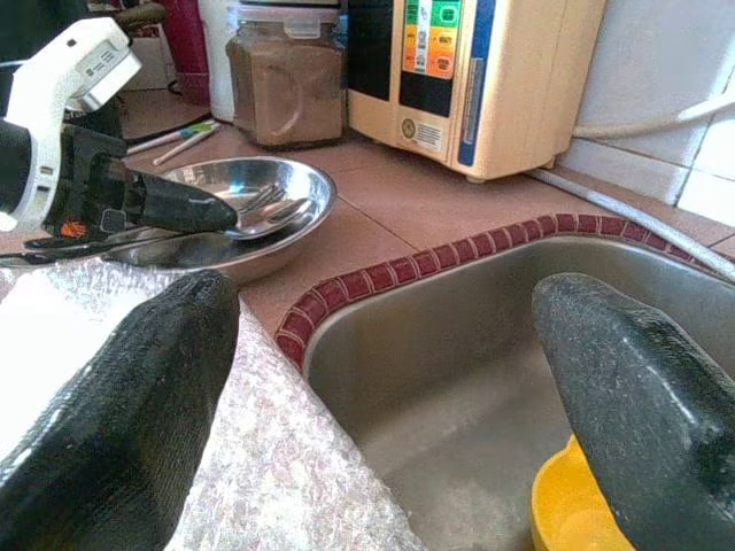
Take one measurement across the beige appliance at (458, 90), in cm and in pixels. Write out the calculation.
Real size ≈ 23.9 cm
Endpoints: (349, 90), (581, 90)
Size in pixels = 581 − 349 = 232 px
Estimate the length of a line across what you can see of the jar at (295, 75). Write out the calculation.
Real size ≈ 12.4 cm
Endpoints: (232, 77), (341, 74)
Size in pixels = √((341 − 232)² + (77 − 74)²) = 109 px
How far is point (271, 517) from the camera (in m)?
0.127
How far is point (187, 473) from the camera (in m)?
0.071
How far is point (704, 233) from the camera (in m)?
0.367
